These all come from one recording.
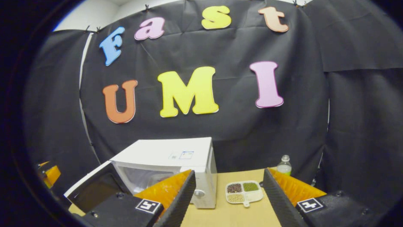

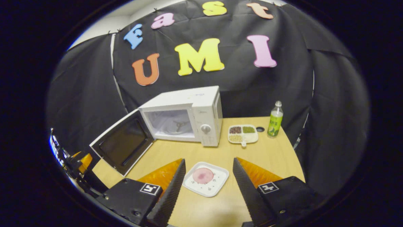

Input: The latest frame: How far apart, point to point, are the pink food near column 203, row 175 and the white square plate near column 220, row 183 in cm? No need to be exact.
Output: 7 cm
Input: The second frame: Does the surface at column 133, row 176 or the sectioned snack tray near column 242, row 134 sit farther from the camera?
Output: the sectioned snack tray near column 242, row 134
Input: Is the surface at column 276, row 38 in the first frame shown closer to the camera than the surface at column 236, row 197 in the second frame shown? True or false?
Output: false
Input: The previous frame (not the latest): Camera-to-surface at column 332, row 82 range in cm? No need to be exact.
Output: 58 cm
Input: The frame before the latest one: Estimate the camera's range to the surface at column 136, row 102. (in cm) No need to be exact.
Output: 79 cm
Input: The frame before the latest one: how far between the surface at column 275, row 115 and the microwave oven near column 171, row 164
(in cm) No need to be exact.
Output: 65 cm
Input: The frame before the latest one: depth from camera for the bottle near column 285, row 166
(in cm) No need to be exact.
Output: 39 cm
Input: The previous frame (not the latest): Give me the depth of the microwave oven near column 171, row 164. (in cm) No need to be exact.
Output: 40 cm
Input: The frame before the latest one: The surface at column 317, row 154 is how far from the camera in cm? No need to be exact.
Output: 72 cm
